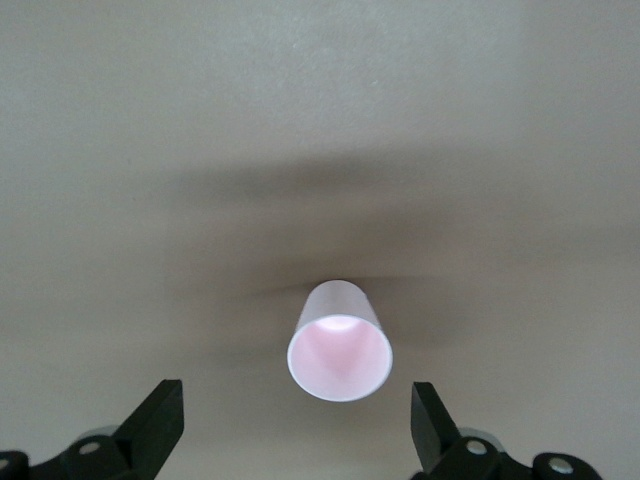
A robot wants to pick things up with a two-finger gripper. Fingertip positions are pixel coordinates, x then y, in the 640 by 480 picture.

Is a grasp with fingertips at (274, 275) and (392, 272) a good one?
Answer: No

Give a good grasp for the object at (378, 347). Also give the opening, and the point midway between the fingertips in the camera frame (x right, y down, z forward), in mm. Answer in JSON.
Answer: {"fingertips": [[281, 341], [393, 334]], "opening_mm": 90, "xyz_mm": [12, 75, 311]}

